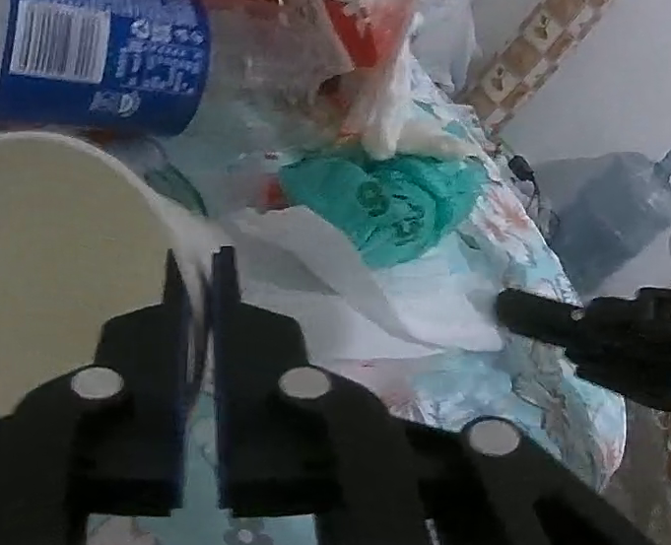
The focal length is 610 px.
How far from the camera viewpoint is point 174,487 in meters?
0.072

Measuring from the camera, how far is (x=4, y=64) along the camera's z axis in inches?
6.51

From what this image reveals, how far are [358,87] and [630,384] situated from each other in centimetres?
21.8

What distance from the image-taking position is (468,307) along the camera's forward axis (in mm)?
313

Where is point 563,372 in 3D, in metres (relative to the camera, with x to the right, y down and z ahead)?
(0.148, 0.070, 0.371)

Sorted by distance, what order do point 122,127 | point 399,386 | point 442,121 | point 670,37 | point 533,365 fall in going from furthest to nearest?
point 670,37
point 442,121
point 533,365
point 399,386
point 122,127

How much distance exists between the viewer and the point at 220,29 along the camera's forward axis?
0.726 feet

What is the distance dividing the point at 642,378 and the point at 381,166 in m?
0.185

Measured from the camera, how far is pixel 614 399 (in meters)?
0.400

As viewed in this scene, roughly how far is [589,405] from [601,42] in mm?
1589

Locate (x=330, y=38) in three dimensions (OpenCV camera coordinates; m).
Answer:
(0.000, -0.106, 0.264)

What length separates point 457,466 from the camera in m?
0.079

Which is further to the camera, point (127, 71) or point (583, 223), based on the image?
point (583, 223)

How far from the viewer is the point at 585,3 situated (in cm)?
144.6

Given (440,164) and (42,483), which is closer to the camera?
(42,483)

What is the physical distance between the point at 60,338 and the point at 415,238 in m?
0.167

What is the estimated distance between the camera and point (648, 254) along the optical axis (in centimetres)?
170.2

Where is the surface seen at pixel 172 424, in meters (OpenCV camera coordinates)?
(-0.021, 0.021, 0.079)

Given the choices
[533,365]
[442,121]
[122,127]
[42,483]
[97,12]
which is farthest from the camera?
[442,121]

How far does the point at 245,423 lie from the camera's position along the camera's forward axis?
82mm

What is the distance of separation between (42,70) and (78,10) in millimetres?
25

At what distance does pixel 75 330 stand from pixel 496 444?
9.5 cm

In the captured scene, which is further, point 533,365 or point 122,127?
point 533,365
